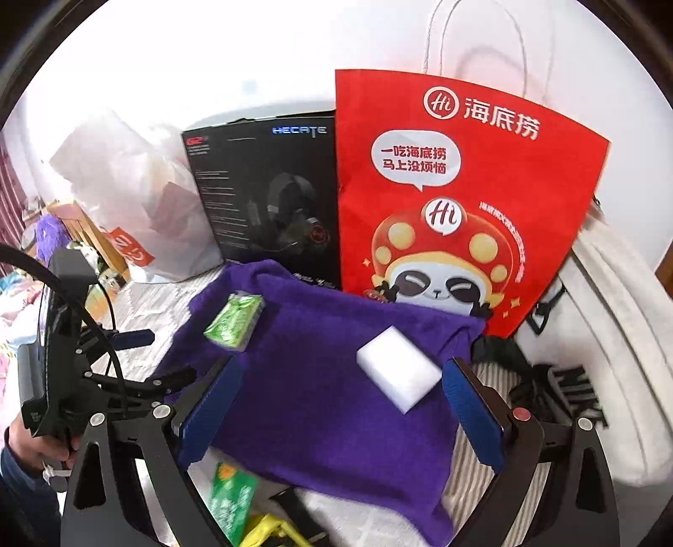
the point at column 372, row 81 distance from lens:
15.1 cm.
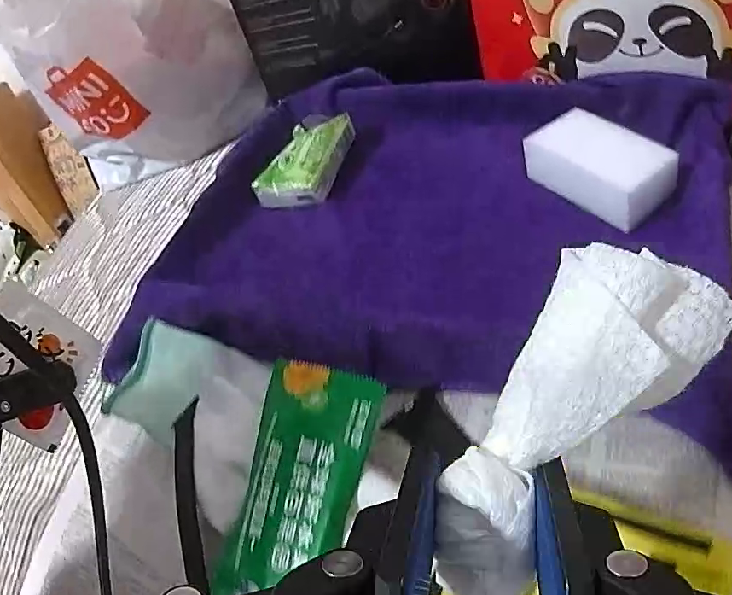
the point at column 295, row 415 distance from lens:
22.8 cm.
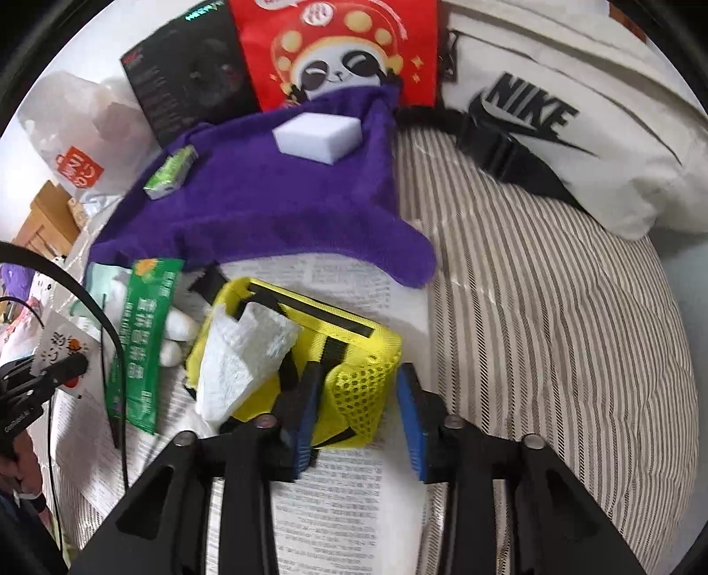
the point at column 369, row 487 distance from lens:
11.0 cm.
